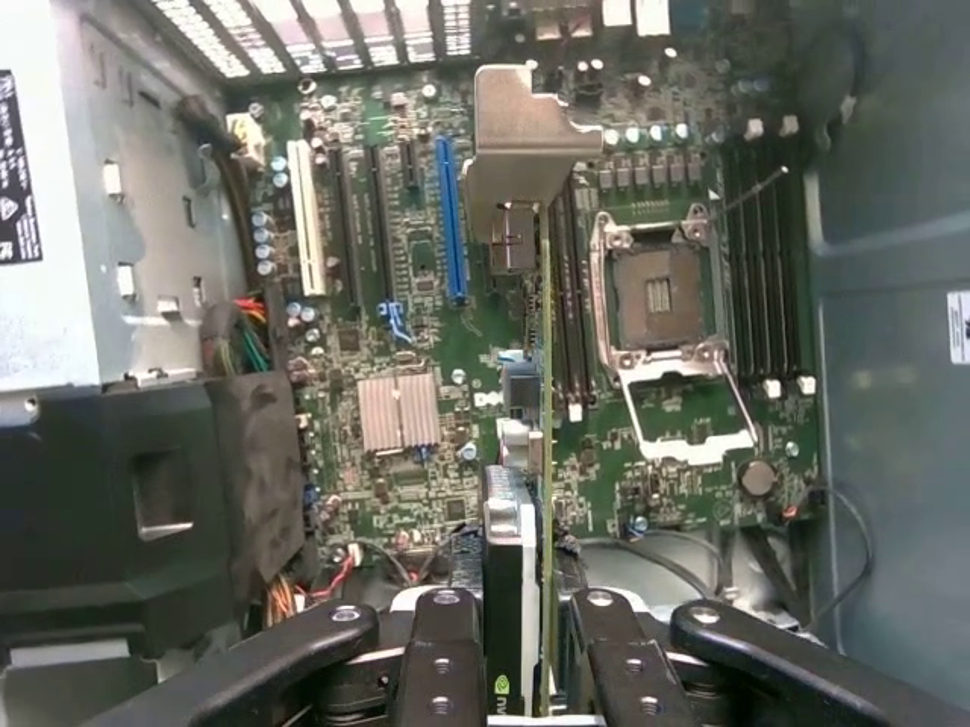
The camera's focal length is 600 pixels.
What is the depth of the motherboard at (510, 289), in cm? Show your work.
Actual span: about 30.4 cm
Edge pixels: (285, 309), (805, 264)
Apparent span = sqrt((805 - 285)^2 + (309 - 264)^2) = 522 px
Distance = focal length * actual span / apparent span = 600 * 30.4 / 522 = 34.9 cm
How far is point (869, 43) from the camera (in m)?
0.282
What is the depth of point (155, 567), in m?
0.216
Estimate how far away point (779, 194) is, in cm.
34.6
